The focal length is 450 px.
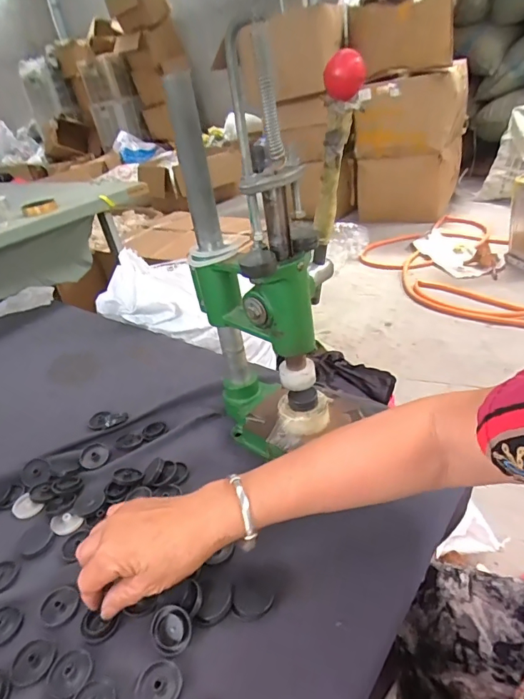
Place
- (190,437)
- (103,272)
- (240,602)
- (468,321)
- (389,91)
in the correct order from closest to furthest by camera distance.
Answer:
1. (240,602)
2. (190,437)
3. (468,321)
4. (103,272)
5. (389,91)

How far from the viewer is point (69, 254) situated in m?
1.135

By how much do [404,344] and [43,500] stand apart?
125.8cm

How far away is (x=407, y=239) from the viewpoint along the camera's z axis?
2.326 metres

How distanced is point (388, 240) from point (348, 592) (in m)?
2.190

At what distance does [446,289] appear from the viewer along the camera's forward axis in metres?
1.853

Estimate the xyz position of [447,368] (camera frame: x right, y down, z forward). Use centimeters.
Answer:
(58.1, 5.9, 139.6)

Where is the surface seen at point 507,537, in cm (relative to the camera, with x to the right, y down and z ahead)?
(46.7, 35.6, 84.4)

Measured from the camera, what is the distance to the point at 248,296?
17.32 inches

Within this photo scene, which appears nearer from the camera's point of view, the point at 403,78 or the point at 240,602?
the point at 240,602

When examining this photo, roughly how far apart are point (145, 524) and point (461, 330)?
1491 millimetres

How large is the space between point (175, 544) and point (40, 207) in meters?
0.839

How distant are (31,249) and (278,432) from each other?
33.41 inches

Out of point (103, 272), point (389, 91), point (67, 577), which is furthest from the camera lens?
point (389, 91)

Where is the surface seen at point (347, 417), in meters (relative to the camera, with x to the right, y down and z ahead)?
(0.097, 0.077, 0.507)

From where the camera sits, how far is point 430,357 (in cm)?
145.2

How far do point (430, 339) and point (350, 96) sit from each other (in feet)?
4.219

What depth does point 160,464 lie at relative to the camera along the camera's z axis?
0.505m

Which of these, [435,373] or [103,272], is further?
[103,272]

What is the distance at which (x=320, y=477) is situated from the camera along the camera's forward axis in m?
0.353

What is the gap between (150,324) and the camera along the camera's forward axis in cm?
85.4

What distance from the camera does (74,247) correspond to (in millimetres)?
1129

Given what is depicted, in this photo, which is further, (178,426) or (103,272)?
(103,272)
